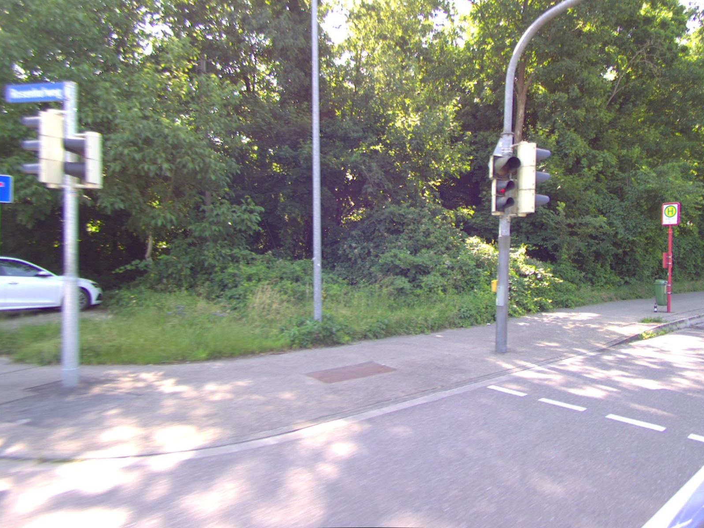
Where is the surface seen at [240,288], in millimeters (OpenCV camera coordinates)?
(-2734, 575, 10906)

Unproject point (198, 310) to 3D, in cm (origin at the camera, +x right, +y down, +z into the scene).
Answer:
(-324, 96, 945)

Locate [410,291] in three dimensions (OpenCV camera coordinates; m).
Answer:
(1.59, 0.71, 11.78)

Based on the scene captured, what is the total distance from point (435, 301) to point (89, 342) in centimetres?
732

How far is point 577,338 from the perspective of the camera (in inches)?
337

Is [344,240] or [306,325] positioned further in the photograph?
[344,240]

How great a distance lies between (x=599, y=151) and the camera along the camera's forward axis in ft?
57.3

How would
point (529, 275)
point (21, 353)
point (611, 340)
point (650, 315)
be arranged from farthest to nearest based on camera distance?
point (529, 275) > point (650, 315) > point (611, 340) > point (21, 353)

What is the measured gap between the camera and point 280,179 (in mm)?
16982

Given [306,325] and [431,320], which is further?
[431,320]

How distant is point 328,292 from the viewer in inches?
424

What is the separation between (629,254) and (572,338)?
500 inches

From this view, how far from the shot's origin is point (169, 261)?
15181mm

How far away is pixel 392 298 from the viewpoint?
10899 millimetres

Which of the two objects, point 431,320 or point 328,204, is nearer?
point 431,320

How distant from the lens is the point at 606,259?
1776 cm

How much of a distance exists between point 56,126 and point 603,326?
10.5m

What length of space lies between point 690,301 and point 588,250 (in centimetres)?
372

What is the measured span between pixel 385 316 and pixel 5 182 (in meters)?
7.03

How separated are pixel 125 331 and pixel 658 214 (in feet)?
66.7

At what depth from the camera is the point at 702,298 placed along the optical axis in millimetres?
16188

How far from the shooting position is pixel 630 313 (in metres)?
11.6

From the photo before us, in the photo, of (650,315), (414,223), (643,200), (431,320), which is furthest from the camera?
(643,200)
